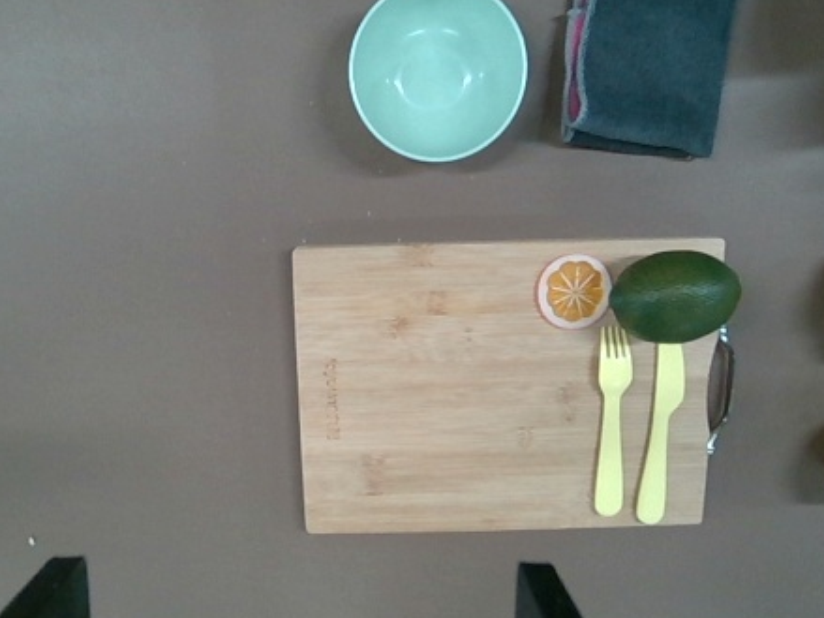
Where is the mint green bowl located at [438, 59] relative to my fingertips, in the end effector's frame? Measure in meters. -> right 0.073, up 0.201, forward 0.383
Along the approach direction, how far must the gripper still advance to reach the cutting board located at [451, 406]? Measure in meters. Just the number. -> 0.407
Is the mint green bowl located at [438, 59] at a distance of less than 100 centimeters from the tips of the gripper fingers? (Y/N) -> Y
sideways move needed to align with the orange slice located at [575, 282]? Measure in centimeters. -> right 17.9
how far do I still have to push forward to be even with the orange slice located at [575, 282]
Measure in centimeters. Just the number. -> 39.1
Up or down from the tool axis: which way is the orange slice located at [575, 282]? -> up
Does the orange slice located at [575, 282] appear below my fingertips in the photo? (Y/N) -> N
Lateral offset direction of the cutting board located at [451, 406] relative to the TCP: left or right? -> right
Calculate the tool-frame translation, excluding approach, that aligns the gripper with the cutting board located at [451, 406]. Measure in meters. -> right 0.089, down 0.060
